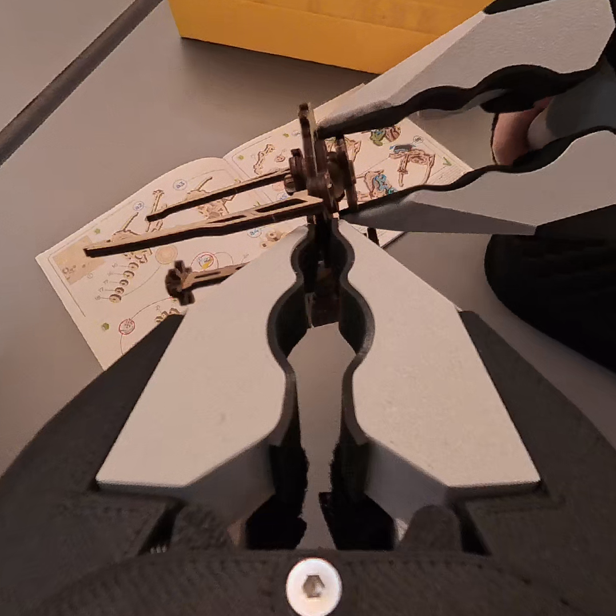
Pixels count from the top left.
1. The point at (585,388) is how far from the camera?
283 mm
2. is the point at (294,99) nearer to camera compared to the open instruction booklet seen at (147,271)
No
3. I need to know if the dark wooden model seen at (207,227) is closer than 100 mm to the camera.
No
